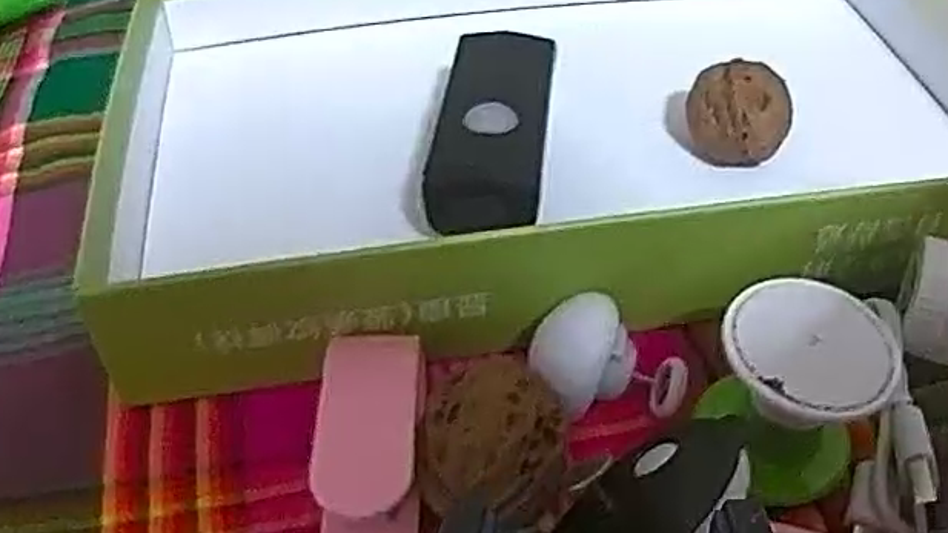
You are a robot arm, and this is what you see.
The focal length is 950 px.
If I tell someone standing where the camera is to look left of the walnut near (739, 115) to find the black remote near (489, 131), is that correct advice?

Yes

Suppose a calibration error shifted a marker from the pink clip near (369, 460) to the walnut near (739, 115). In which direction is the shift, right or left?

Right

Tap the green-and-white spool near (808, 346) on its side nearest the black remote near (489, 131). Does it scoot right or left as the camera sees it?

Right

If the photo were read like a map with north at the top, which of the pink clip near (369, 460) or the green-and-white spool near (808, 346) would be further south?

The pink clip

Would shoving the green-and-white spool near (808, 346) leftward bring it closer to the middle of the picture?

Yes

